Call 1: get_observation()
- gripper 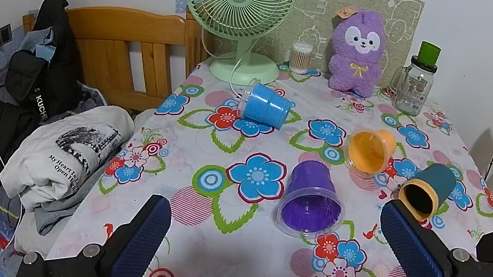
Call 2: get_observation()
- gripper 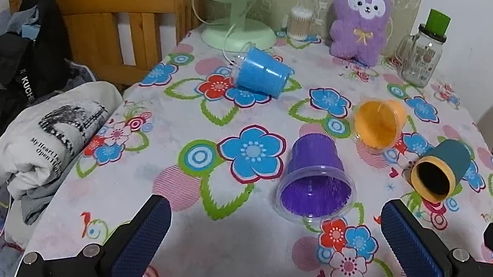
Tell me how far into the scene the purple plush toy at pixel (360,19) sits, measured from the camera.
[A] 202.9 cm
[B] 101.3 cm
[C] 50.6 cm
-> [C]
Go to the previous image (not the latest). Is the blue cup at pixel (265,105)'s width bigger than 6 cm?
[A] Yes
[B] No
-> [A]
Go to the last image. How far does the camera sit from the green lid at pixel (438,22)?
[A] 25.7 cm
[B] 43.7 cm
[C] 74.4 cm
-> [B]
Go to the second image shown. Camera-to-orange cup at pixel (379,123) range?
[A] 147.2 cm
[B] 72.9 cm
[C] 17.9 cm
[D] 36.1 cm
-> [D]
